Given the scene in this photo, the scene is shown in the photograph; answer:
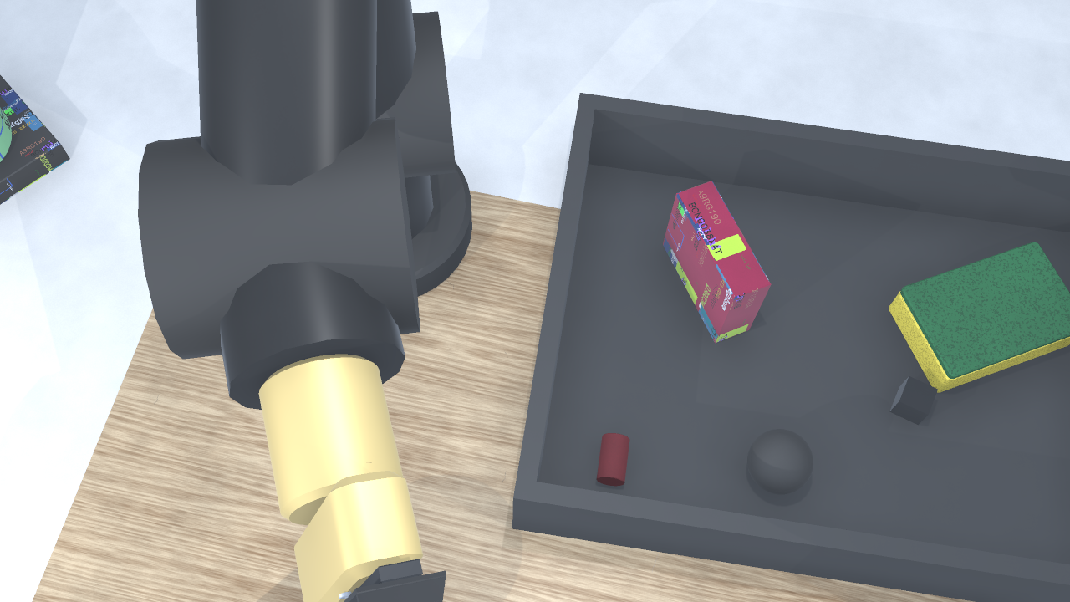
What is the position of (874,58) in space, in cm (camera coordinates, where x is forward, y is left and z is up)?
(90.5, -27.8, 19.8)

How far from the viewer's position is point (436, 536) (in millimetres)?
727

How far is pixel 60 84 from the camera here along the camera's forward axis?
0.874 meters

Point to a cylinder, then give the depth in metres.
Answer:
(613, 459), 0.730 metres

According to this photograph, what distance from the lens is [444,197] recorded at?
0.798 meters

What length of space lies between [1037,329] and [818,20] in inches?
12.54

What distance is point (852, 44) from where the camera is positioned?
91.0 centimetres

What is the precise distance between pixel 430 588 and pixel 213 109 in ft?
0.711

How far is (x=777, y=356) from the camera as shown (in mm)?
785

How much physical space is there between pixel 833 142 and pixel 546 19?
0.271 m

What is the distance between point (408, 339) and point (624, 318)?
0.155 meters

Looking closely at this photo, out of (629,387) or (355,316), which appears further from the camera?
(629,387)

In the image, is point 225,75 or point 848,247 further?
point 848,247

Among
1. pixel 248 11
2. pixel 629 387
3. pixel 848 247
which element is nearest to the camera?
pixel 248 11

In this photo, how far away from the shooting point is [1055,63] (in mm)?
907

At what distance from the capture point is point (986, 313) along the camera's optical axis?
766 millimetres

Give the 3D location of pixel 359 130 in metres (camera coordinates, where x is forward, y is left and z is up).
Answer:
(0.476, 0.075, 0.073)

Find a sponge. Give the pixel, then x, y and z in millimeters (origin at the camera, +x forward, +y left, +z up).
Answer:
(985, 316), at (765, -312, -11)

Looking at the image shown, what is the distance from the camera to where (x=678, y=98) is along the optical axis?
88.3cm
